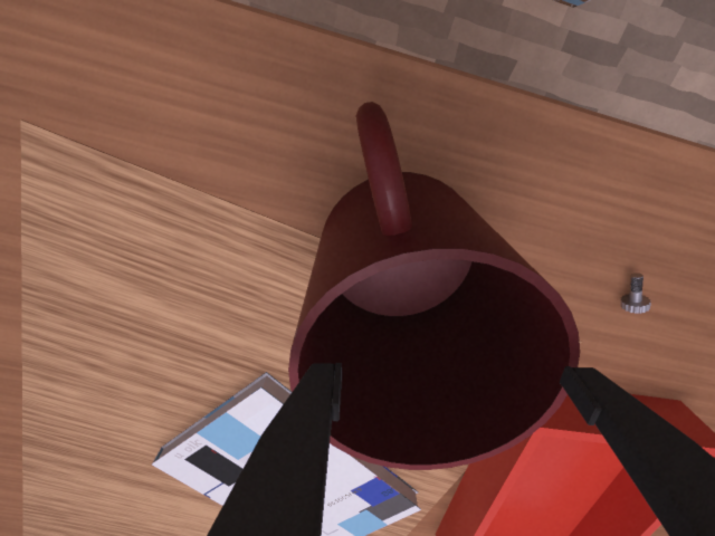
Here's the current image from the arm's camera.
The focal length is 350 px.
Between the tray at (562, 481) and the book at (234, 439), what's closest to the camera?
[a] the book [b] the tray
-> a
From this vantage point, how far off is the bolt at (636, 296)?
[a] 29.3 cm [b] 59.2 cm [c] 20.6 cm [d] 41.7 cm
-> c
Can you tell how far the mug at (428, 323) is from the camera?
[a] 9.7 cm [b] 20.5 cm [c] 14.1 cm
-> b
